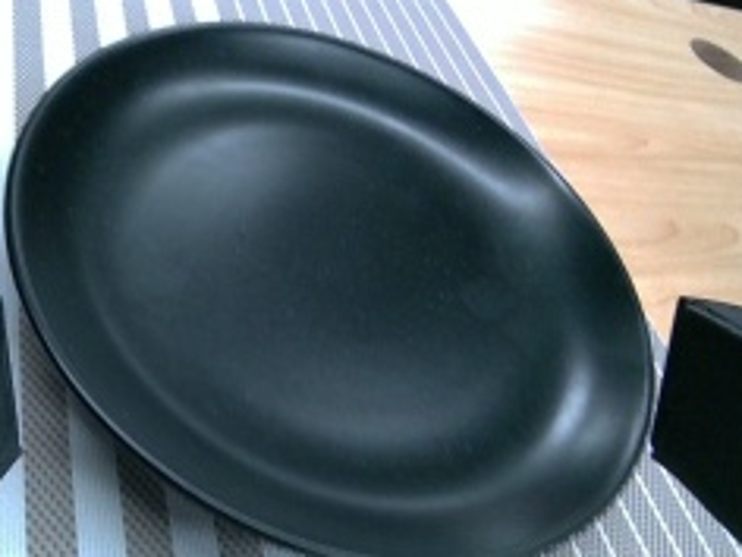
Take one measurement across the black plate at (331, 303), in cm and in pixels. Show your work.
Actual size ≈ 19.8 cm
Edge pixels: (20, 143), (636, 451)
Size in pixels = sqrt((636 - 20)^2 + (451 - 143)^2) = 689 px
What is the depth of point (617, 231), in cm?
31.2
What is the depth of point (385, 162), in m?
0.272
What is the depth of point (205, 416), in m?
0.186
